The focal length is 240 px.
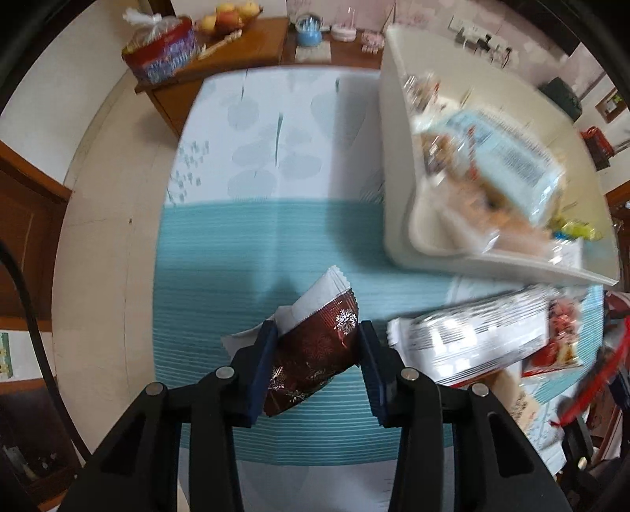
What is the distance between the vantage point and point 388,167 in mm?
188

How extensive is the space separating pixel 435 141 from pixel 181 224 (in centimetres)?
23.8

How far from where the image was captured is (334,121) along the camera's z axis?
0.21 m

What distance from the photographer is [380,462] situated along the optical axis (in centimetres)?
15.7

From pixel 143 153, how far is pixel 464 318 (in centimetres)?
144.2

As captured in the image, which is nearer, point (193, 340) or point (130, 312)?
point (193, 340)

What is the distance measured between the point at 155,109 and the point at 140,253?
950mm

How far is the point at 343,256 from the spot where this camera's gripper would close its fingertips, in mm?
76

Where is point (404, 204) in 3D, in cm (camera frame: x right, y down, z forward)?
(5.5, -3.7, 13.4)

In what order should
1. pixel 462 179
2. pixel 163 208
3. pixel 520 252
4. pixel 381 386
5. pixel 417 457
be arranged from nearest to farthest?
pixel 417 457 < pixel 381 386 < pixel 520 252 < pixel 462 179 < pixel 163 208

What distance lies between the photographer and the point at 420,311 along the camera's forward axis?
0.600 ft

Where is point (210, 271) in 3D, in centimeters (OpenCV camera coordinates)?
(-8.3, 0.4, 18.4)

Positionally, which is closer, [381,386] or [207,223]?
[381,386]

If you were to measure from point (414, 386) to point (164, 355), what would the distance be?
19.2 centimetres

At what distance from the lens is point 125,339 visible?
0.79 metres

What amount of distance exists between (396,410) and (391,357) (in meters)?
0.03

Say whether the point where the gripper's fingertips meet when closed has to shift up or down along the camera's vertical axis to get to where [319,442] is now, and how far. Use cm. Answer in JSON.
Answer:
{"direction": "down", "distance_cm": 10.9}

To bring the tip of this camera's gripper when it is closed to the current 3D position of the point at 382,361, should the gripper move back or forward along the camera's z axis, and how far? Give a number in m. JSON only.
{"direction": "back", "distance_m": 0.044}

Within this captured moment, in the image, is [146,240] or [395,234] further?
[146,240]

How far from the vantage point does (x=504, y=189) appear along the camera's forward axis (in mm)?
155

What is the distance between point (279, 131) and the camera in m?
0.21

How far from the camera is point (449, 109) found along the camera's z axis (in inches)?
8.80

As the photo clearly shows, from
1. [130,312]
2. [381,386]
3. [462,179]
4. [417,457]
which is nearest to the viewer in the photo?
[417,457]

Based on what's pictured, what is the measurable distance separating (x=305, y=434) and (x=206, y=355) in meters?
0.10

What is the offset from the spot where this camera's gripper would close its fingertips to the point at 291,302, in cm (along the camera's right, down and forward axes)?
(-1.6, -0.8, 5.1)

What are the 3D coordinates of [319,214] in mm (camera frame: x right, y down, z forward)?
(5, -43, 194)

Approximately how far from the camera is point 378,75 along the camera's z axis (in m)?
0.23
